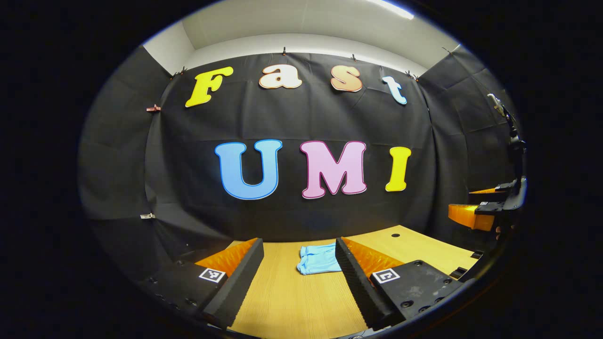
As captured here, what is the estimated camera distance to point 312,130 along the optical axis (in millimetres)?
728

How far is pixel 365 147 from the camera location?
771mm

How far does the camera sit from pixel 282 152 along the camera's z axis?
704 millimetres

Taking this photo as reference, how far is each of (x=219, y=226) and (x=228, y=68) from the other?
1.061 meters

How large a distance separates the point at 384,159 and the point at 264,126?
0.682m

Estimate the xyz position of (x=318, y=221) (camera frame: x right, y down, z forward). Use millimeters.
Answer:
(74, 298, 775)

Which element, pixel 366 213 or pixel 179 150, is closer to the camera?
pixel 179 150

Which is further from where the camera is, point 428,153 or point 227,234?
point 428,153

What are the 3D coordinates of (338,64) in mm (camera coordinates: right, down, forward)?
(228, -831, 753)

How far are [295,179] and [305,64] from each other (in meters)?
0.808

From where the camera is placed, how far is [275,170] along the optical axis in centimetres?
69.7

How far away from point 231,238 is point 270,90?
96.2cm

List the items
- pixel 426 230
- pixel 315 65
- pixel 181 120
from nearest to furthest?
1. pixel 181 120
2. pixel 315 65
3. pixel 426 230

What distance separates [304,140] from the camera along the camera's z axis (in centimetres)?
72.0

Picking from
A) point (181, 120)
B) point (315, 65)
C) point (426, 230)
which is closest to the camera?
point (181, 120)

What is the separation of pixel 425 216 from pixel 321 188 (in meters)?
0.897

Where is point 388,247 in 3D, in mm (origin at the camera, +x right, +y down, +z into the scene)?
(426, 432, 600)

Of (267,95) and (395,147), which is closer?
(267,95)

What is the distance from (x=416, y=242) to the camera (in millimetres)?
564

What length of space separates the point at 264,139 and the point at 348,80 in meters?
0.670

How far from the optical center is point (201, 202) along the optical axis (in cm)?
64.3

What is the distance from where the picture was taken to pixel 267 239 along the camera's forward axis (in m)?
0.769

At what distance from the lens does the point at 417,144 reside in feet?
2.710
